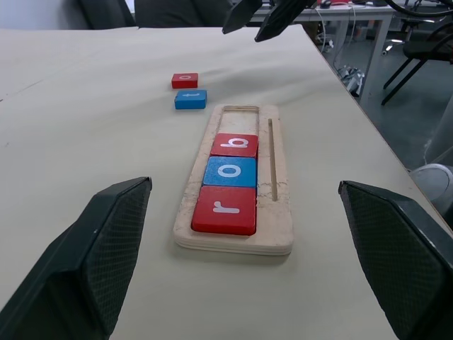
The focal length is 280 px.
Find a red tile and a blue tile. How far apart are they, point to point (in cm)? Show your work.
Red tile: at (225, 210), depth ~ 13.3 cm
Blue tile: at (225, 171), depth ~ 15.9 cm
Offset in the image plane ~ 1.9 cm
Depth offset = 15.9 - 13.3 = 2.6 cm
Distance = sqrt(offset in the image plane**2 + depth offset**2) = sqrt(1.9**2 + 2.6**2) = 3.2 cm
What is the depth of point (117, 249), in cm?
7.0
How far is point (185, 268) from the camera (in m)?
0.122
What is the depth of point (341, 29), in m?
1.425
